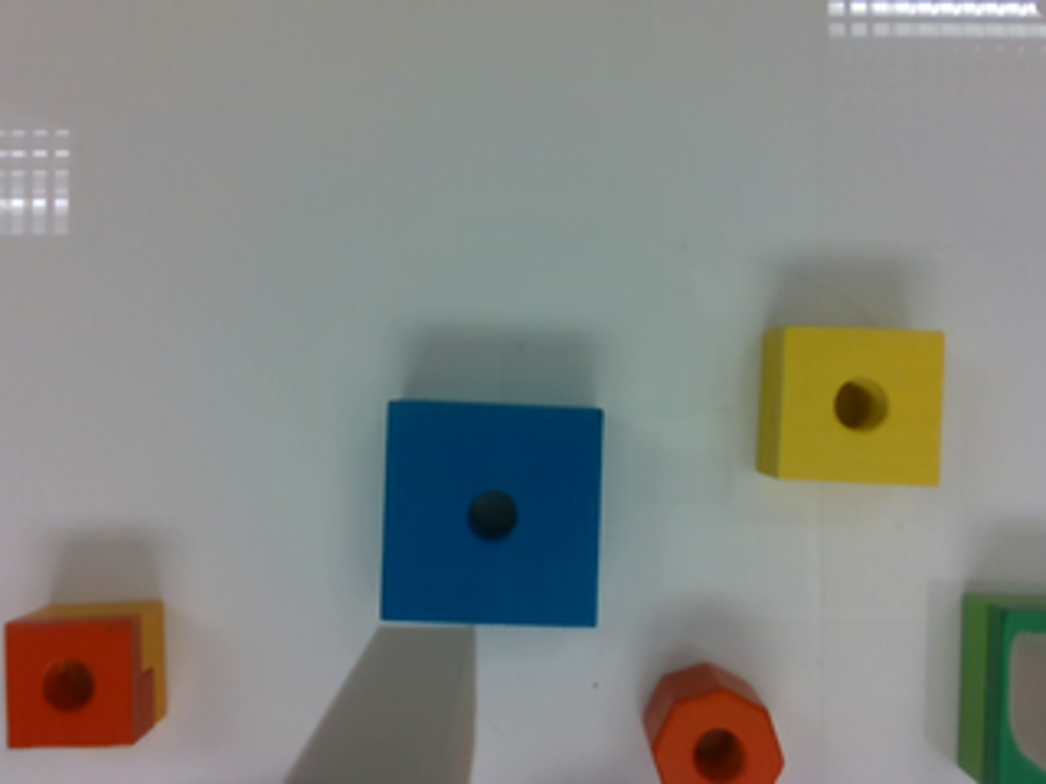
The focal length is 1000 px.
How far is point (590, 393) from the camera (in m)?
0.347
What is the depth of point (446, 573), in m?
0.319
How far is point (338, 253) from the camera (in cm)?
34.7
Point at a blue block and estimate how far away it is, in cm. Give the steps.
Location: (462, 563)
Endpoints: (489, 621), (495, 405)
Span in the image = √((495 - 489)² + (621 - 405)²) = 216 px
True span ≈ 6.8 cm
Depth = focal length × true span / span in the image = 1000 × 6.8 / 216 = 31.5 cm
